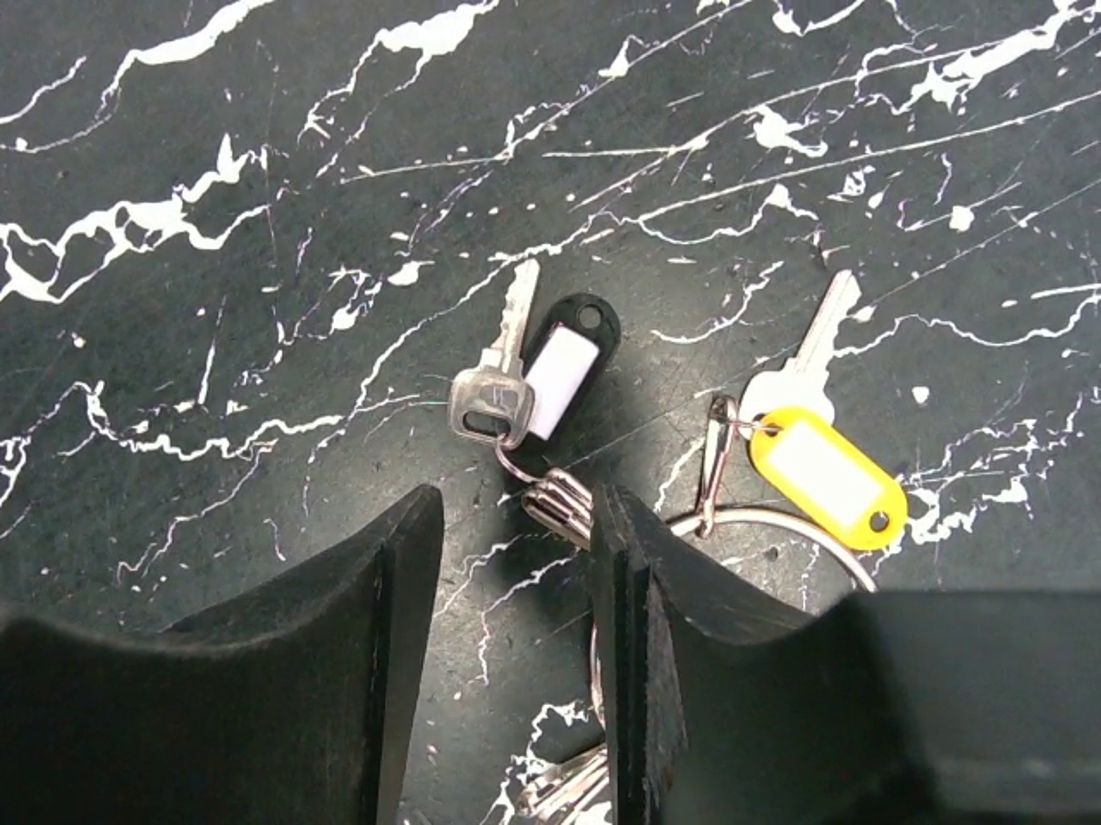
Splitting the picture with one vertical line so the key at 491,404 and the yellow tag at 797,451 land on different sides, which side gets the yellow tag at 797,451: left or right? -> right
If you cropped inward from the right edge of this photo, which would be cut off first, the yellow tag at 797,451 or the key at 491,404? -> the yellow tag
